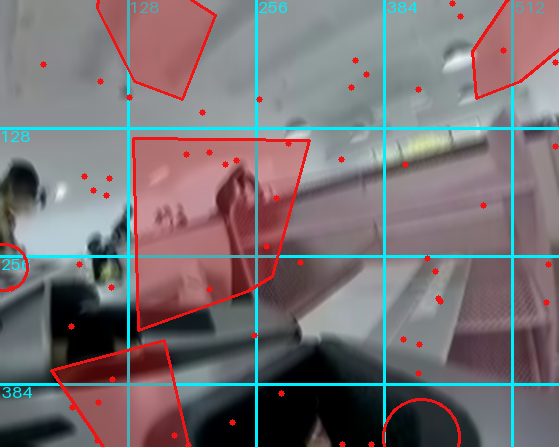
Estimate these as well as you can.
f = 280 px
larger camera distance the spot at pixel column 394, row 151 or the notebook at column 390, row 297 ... The spot at pixel column 394, row 151
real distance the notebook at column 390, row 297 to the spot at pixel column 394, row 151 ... 6.07 m
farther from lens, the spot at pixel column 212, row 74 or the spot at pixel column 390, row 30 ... The spot at pixel column 212, row 74
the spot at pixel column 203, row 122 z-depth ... 5.36 m
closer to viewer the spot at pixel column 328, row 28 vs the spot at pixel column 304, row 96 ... The spot at pixel column 328, row 28
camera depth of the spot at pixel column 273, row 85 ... 5.19 m
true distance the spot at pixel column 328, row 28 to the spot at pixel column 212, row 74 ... 2.16 m
